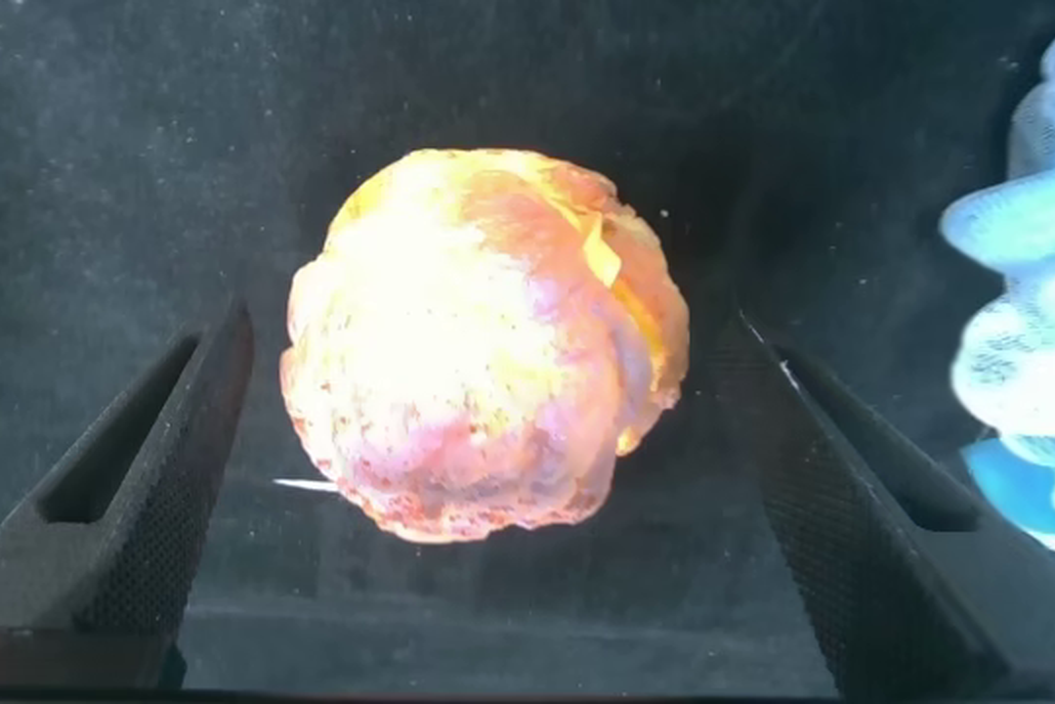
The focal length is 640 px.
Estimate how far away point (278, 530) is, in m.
0.189
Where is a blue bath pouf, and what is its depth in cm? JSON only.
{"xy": [1024, 335], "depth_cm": 10.8}
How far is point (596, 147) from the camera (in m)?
0.123
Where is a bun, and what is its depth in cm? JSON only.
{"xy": [479, 343], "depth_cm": 9.0}
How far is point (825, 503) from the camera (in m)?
0.088
